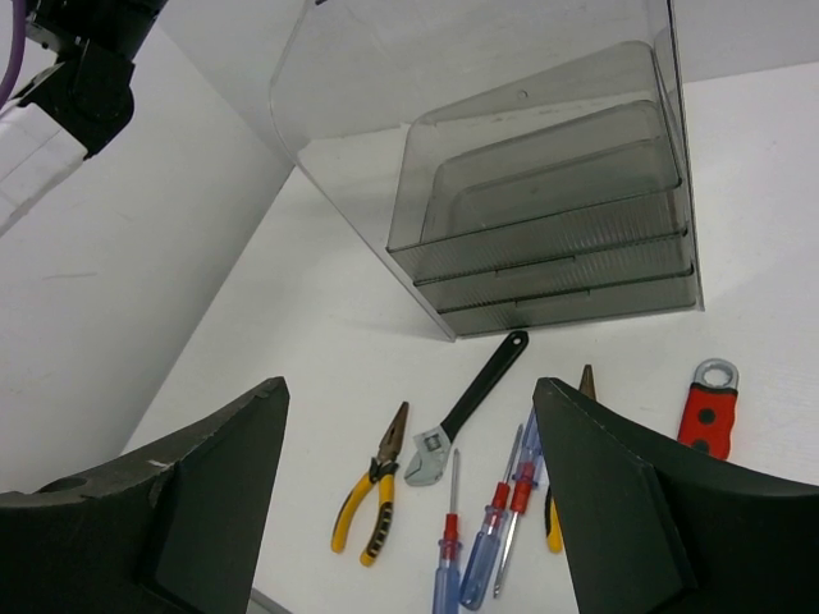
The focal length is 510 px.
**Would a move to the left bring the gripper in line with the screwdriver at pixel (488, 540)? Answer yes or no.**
no

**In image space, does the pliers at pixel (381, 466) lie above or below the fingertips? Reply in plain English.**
The pliers at pixel (381, 466) appears below the fingertips in the shot.

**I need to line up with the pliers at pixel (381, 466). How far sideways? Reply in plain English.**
3.1cm to the left or so.

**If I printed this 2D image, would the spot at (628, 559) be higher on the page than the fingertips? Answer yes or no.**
No.

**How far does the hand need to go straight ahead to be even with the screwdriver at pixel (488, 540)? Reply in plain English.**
Roughly 5.3cm.

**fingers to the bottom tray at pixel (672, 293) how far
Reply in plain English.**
36.6cm from the fingertips.

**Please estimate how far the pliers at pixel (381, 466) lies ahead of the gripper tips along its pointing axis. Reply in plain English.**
Approximately 14.0cm.

